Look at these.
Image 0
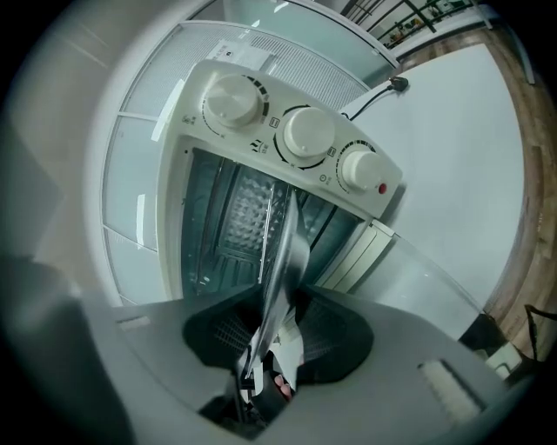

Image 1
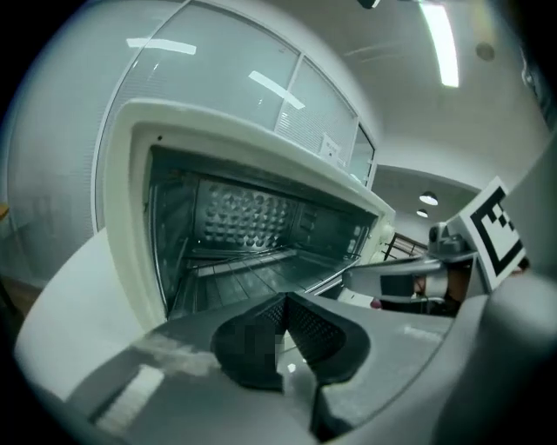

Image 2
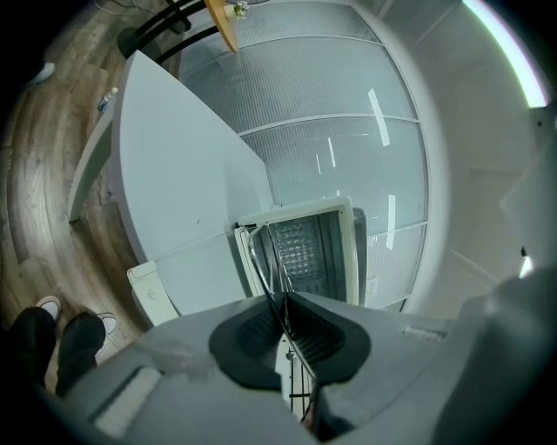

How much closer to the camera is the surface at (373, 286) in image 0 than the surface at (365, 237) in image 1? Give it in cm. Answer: 8.7 centimetres.
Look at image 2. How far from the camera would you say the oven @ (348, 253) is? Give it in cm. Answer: 26.9 centimetres.
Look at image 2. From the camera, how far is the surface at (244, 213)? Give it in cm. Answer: 38.5 centimetres.
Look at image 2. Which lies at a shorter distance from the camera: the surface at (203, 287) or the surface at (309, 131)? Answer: The surface at (203, 287).
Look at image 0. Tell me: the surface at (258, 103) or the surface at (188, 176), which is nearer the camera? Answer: The surface at (258, 103).
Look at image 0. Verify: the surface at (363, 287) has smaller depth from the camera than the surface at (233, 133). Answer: No.
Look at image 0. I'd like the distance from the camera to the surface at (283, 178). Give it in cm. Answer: 11.4 centimetres.
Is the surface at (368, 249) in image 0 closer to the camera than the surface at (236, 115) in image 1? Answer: Yes.
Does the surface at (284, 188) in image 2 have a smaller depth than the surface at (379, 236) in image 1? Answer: No.
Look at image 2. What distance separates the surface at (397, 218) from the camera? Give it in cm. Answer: 100.3 centimetres.
